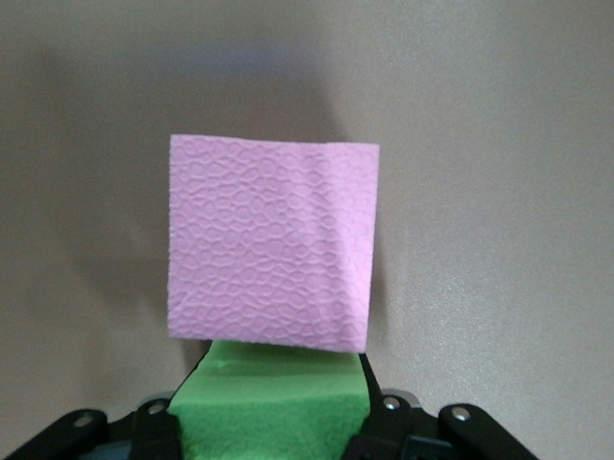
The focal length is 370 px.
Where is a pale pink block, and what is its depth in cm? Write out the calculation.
Location: (273, 218)
Edge pixels: (170, 237), (372, 248)
Apparent size = sqrt((372 - 170)^2 + (248 - 237)^2) = 202 px
Actual size: about 5.9 cm
Distance = focal length * actual size / apparent size = 370 * 5.9 / 202 = 10.8 cm
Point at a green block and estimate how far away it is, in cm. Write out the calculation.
Location: (256, 402)
Edge pixels: (172, 400), (368, 400)
Apparent size = 368 - 172 = 196 px
Actual size: about 5.8 cm
Distance = focal length * actual size / apparent size = 370 * 5.8 / 196 = 10.9 cm
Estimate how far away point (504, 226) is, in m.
0.163
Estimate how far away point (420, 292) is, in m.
0.169
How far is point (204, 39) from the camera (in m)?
0.165
